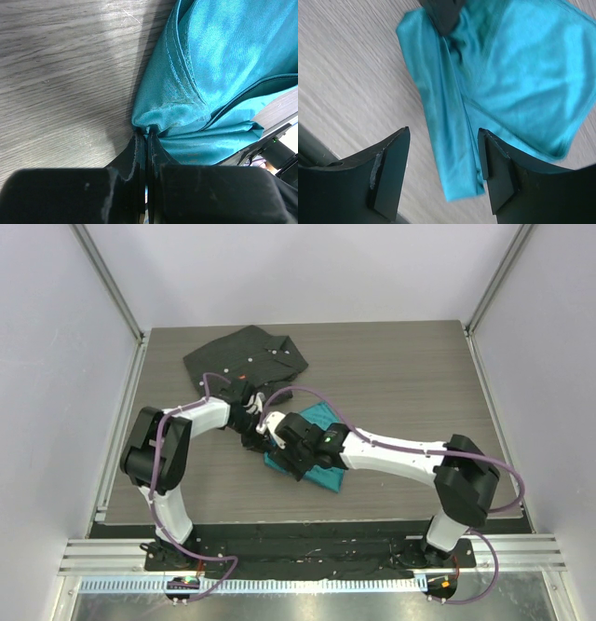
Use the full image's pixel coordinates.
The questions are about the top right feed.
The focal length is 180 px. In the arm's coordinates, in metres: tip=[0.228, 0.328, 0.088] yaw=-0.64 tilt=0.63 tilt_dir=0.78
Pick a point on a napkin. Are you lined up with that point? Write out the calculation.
Napkin: pixel (521, 70)
Where the gripper would land if it went straight down: (439, 114)
Error right in the picture ≈ 0.099 m
Error up in the picture ≈ 0.050 m
Picture right, in the arm's axes = (cos(yaw), sin(yaw)) = (cos(-0.64), sin(-0.64)) = (0.802, -0.597)
Picture up, in the arm's axes = (-sin(yaw), cos(yaw)) = (0.597, 0.802)
Move = error right × picture right + error up × picture up = 0.099 × (0.802, -0.597) + 0.050 × (0.597, 0.802) = (0.109, -0.019) m
Goal = tip + move = (0.228, 0.328) + (0.109, -0.019) = (0.337, 0.309) m
Length of the move = √(0.109² + (-0.019)²) = 0.111 m
Lined up (within 0.02 m)? 0.111 ≥ 0.02, so no
